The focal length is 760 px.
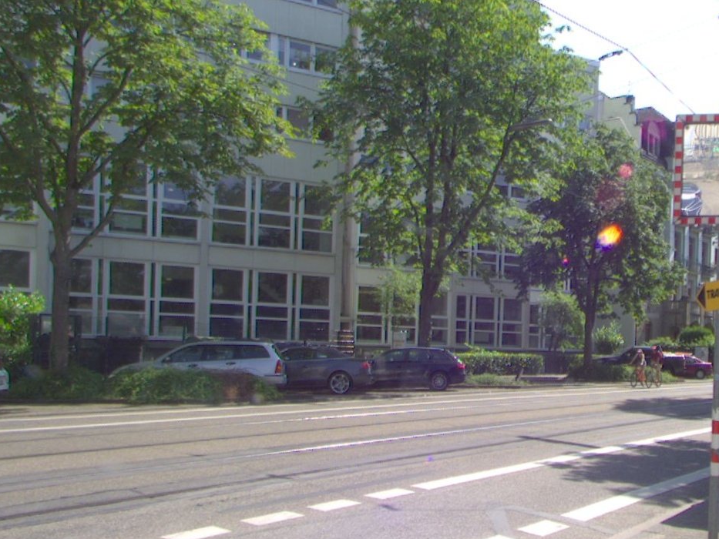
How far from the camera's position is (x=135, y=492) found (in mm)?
7541

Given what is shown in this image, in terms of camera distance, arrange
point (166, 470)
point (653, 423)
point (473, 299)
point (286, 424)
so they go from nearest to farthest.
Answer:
point (166, 470) → point (286, 424) → point (653, 423) → point (473, 299)

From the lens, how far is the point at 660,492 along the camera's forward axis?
787 centimetres

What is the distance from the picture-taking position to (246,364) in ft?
67.0

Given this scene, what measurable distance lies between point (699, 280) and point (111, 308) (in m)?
48.8

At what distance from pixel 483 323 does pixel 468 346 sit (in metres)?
2.96

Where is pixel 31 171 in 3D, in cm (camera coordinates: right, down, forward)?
(-692, -196, 1814)

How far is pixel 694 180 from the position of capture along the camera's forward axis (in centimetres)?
498

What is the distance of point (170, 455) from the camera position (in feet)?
32.4

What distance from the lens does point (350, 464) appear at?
9.35 m

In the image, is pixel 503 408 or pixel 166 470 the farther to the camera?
pixel 503 408

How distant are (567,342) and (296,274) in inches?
753

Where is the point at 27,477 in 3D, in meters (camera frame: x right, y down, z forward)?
(-3.33, 2.06, 8.25)

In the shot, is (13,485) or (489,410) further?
(489,410)

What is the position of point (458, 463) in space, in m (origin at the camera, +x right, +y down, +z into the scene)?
(1.26, 2.38, 9.44)

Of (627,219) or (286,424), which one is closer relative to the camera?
(286,424)

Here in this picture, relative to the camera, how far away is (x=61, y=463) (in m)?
9.21

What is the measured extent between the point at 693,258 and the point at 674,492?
58.7m

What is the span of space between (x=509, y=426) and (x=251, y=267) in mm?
20151

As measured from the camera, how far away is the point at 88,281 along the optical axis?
35.4 metres

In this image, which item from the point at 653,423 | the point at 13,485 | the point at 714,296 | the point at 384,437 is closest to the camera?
the point at 13,485

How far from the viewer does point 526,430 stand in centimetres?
1315

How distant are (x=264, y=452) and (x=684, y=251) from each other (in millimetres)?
56219
